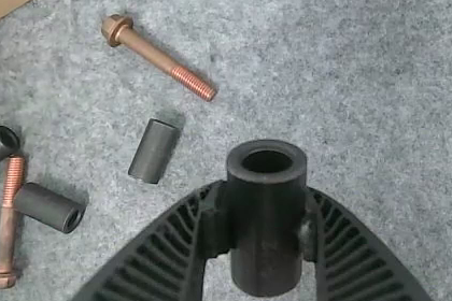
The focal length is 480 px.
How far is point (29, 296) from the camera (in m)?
0.28
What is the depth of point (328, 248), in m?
0.11
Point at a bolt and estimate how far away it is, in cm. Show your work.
Position in the image: (116, 28)
Edges: (106, 19), (192, 92)
Apparent size = sqrt((192 - 106)**2 + (92 - 19)**2) = 113 px
True size ~ 6.4 cm
Depth = focal length * true size / apparent size = 480 * 6.4 / 113 = 27.2 cm
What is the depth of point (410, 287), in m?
0.09
